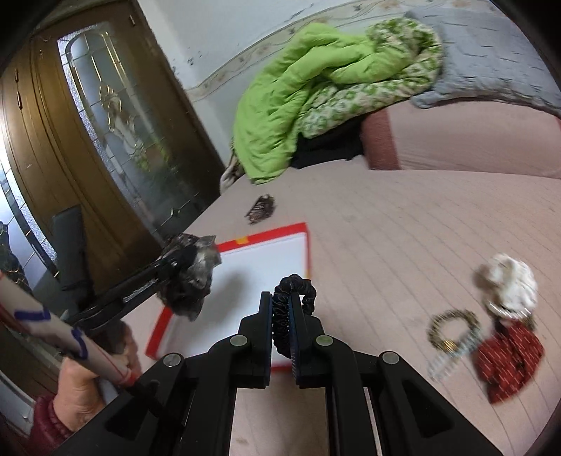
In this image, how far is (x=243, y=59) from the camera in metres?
0.748

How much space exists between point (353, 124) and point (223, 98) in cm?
80.0

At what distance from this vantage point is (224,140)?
1.156 m

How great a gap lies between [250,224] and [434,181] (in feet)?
1.523

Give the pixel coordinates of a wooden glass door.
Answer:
(105,147)

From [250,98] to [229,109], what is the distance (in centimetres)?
40.7

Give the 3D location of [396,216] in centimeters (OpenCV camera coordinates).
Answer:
(22.0, -4.7, 35.1)

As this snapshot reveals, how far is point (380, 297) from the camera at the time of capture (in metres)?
0.250

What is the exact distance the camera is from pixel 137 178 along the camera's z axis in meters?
0.834

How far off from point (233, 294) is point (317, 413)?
0.231 metres

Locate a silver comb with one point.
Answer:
(450, 357)

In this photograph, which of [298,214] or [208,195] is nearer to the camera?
[298,214]

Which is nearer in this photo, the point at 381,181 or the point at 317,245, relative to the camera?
the point at 317,245

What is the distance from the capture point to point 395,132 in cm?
45.8

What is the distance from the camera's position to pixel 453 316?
0.177 meters

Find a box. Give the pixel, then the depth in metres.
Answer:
(266, 275), 0.356 metres

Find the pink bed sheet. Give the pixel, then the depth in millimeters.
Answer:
(385, 246), 311 millimeters

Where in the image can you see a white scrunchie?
[512, 277]

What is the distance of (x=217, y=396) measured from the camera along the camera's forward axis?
5.0 centimetres

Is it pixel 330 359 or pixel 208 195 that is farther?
pixel 208 195

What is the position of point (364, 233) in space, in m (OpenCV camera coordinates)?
(0.153, -0.015, 0.354)

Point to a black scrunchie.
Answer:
[298, 290]

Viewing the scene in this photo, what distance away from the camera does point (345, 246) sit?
1.147 feet
